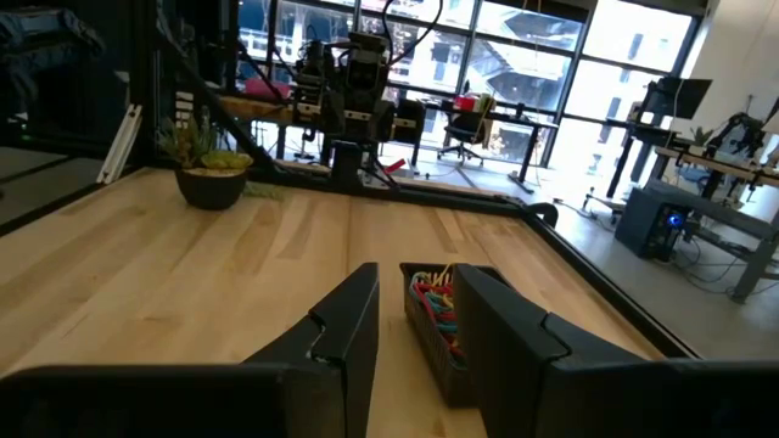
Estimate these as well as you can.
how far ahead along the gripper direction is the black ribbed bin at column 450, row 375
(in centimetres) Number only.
14.3
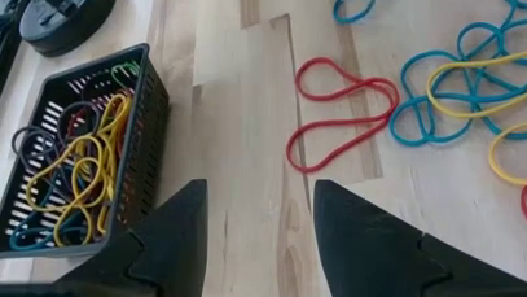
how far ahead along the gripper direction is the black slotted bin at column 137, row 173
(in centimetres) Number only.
15.7
